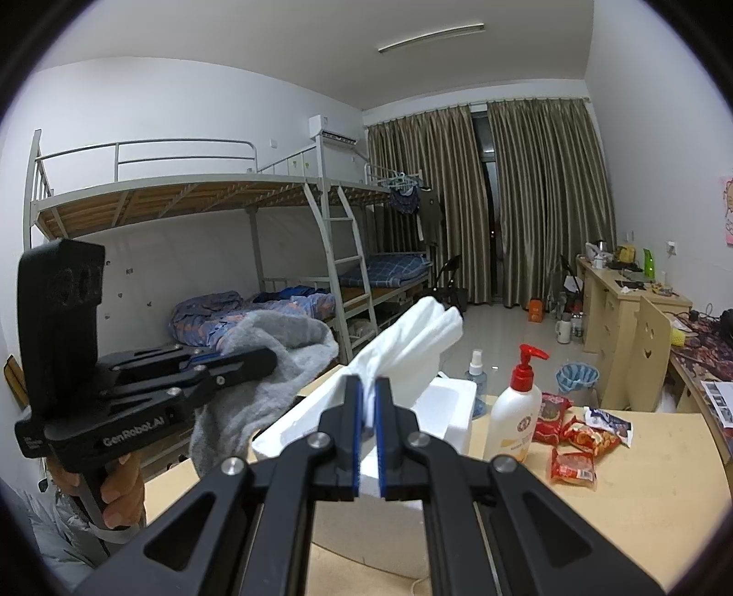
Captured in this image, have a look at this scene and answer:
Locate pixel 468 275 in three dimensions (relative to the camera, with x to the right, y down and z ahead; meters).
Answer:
(1.361, -0.489, 3.542)

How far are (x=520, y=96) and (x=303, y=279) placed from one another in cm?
354.8

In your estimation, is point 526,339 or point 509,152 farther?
point 509,152

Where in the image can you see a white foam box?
(449, 404)

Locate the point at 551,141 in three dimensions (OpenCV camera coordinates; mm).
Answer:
(2238, -2063, 2372)

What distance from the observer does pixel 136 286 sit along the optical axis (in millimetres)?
1639

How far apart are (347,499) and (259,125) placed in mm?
3296

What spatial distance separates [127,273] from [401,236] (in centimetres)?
346.2

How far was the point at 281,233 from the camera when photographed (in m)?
2.797

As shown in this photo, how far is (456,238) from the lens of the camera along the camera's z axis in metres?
3.513

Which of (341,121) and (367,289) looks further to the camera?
(341,121)

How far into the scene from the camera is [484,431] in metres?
0.414

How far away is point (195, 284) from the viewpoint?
6.825 ft

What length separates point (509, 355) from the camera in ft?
7.002

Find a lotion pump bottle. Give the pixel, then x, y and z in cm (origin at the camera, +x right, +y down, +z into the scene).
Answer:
[513, 422], at (17.3, 12.9, 27.9)

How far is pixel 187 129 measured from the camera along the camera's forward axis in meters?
1.745

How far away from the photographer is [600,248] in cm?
214.6

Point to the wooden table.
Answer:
(642, 504)

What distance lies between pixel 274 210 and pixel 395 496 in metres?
3.018

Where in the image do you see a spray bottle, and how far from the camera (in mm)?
[477,372], 436 mm

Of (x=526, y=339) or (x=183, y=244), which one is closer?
(x=183, y=244)

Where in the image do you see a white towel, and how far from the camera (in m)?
[412, 330], 0.158 m
